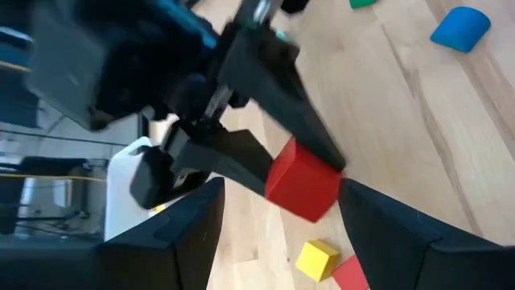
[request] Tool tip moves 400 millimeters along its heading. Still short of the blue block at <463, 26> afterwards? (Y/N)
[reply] N
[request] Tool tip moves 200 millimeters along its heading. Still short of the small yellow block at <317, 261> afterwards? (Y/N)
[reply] N
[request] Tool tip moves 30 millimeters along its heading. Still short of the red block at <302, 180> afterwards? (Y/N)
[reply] N
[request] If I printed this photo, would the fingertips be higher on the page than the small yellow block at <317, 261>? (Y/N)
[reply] Y
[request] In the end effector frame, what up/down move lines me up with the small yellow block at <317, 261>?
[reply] down by 146 millimeters
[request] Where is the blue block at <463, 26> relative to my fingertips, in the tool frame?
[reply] right by 177 millimeters, up by 78 millimeters, forward by 164 millimeters
